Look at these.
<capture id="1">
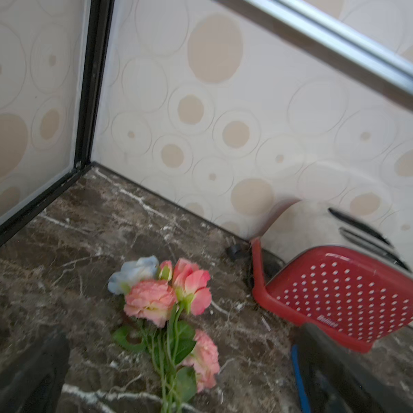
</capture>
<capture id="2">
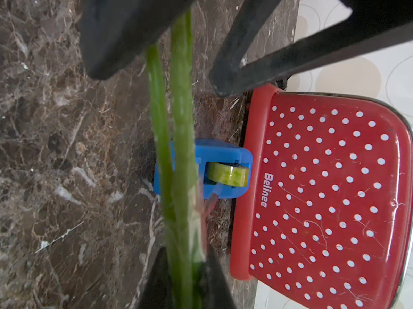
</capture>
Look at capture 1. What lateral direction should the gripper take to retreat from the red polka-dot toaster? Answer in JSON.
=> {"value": "left"}
